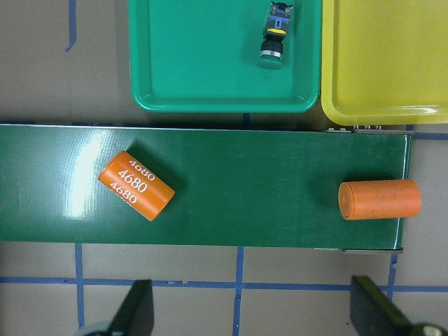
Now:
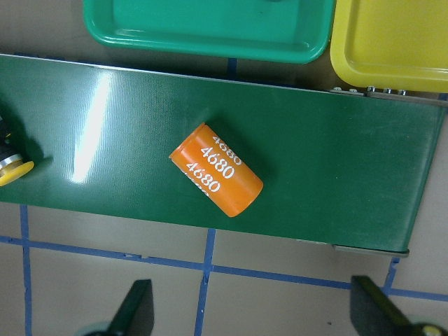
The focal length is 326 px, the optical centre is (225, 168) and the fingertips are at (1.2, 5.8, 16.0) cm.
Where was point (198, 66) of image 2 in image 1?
[219, 121]
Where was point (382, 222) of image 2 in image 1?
[376, 226]
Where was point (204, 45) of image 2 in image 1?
[224, 106]
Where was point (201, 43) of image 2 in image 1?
[223, 105]
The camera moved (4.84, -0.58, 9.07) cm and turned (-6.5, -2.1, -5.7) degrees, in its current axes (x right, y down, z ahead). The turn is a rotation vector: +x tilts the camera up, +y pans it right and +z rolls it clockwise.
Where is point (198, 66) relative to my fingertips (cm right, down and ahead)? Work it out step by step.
Match in image 1: (219, 121)
Lens distortion: small
Corrected for the turn = (219, 121) rotated by (6.5, 2.1, 5.7) degrees = (238, 83)
Shift in x = 238 - 198 = 40 px
Pixels from centre = 238 - 225 = 13 px
Depth = (focal length × move right - pixels from centre × move ahead) / shift = (326 × 4.84 - 13 × 9.07) / 40 = (1577.84 - 117.91) / 40 = 1459.93 / 40 = 36.5 cm
Right of the camera = (x - centre x) × depth / focal length = (198 - 225) × 36.5 / 326 = -3.0 cm
Down from the camera = (y - centre y) × depth / focal length = (66 - 168) × 36.5 / 326 = -11.4 cm
Offset = (right, down, depth) - fingertips = (-3.0, -11.4, 36.5) - (1.2, 5.8, 16.0) = (-4.2, -17.2, 20.5) cm
Between the fingers? no
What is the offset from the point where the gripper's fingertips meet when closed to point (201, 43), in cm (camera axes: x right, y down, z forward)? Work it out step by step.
Match in image 1: (223, 105)
Lens distortion: small
Corrected for the turn = (223, 105) rotated by (6.5, 2.1, 5.7) degrees = (243, 66)
Shift in x = 243 - 201 = 42 px
Pixels from centre = 243 - 225 = 18 px
Depth = (focal length × move right - pixels from centre × move ahead) / shift = (326 × 4.84 - 18 × 9.07) / 42 = (1577.84 - 163.26) / 42 = 1414.58 / 42 = 33.7 cm
Right of the camera = (x - centre x) × depth / focal length = (201 - 225) × 33.7 / 326 = -2.5 cm
Down from the camera = (y - centre y) × depth / focal length = (43 - 168) × 33.7 / 326 = -12.9 cm
Offset = (right, down, depth) - fingertips = (-2.5, -12.9, 33.7) - (1.2, 5.8, 16.0) = (-3.7, -18.7, 17.7) cm
Between the fingers? no
